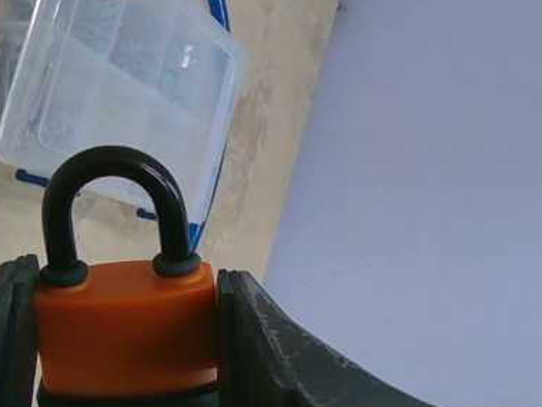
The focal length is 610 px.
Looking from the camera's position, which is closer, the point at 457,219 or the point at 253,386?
the point at 253,386

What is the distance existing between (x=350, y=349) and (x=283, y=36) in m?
0.341

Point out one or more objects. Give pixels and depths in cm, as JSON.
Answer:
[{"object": "orange padlock", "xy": [127, 333], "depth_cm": 13.2}]

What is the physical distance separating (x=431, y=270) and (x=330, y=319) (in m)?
0.120

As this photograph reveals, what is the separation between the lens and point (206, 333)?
137mm

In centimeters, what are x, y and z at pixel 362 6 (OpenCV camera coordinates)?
(11.6, -25.7, 82.1)

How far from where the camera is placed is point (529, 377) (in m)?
0.641

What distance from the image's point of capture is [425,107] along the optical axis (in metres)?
0.754

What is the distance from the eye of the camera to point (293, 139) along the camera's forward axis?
70.6cm

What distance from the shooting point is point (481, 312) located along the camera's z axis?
26.38 inches

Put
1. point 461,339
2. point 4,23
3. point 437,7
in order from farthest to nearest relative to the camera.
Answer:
point 437,7
point 461,339
point 4,23

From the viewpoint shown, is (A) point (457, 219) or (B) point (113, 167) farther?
(A) point (457, 219)

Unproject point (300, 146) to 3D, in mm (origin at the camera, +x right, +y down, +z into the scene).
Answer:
(33, -72, 784)

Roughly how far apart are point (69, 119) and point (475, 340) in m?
0.508

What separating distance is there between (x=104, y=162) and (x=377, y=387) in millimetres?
72

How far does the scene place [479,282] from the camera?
679 mm

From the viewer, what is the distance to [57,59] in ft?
0.922

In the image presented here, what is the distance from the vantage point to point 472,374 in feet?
2.149
